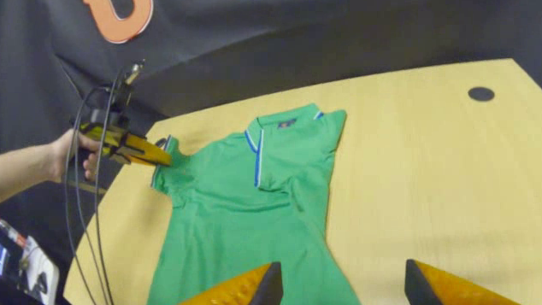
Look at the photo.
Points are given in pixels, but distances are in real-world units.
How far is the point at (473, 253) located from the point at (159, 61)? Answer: 0.862 m
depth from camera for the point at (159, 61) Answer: 0.722 m
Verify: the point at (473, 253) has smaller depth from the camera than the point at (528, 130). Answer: Yes
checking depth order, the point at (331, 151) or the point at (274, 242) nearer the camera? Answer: The point at (274, 242)
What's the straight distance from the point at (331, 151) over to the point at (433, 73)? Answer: 0.338 m
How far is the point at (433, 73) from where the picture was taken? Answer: 0.519 m
